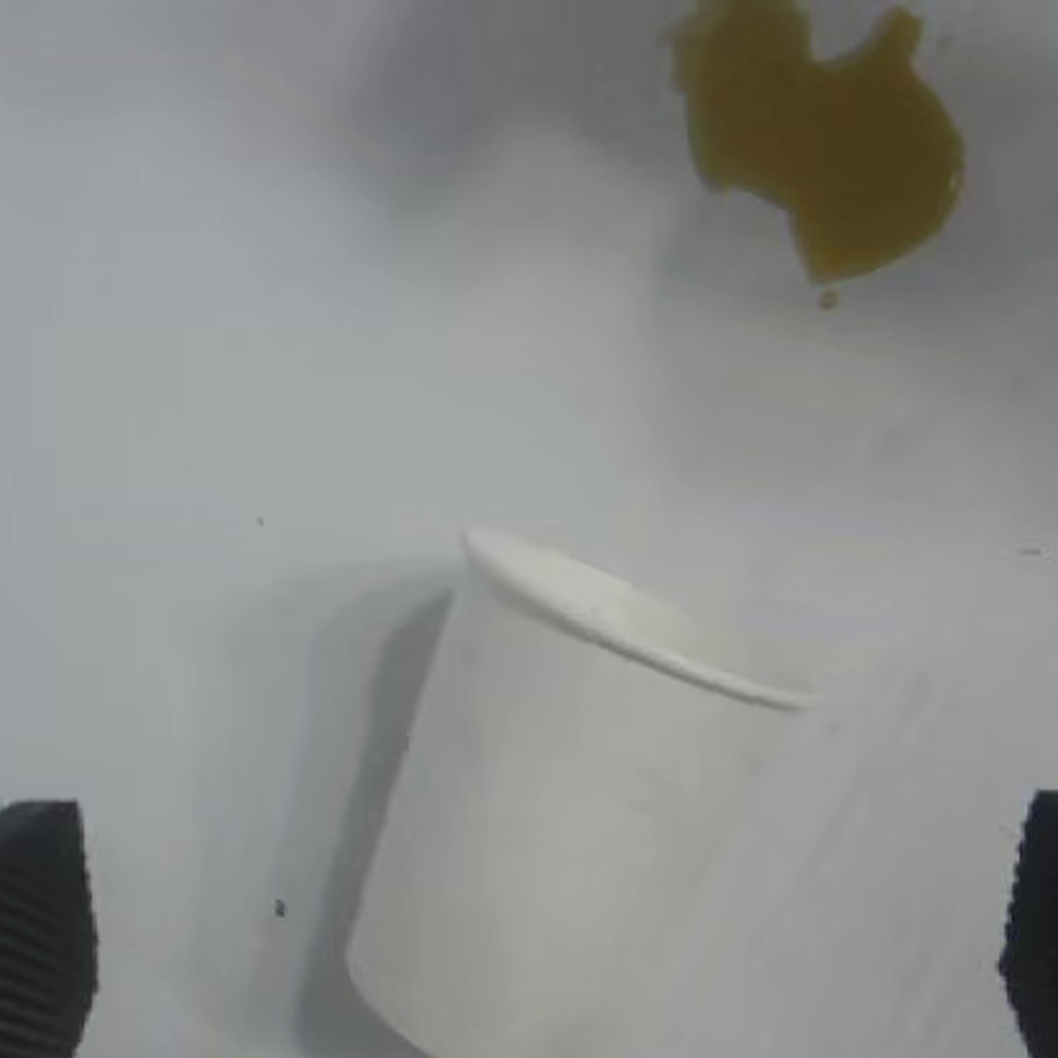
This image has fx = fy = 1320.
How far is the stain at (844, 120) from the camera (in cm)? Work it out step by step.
Real size ≈ 5.2 cm
Opposite edges: (696, 158), (937, 98)
Size in the image = √((937 − 696)² + (158 − 98)²) = 248 px
Depth = focal length × real size ÷ size in the image = 1320 × 5.2 ÷ 248 = 27.7 cm
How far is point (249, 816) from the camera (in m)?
0.279
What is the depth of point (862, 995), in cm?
27.6
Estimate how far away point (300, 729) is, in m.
0.280
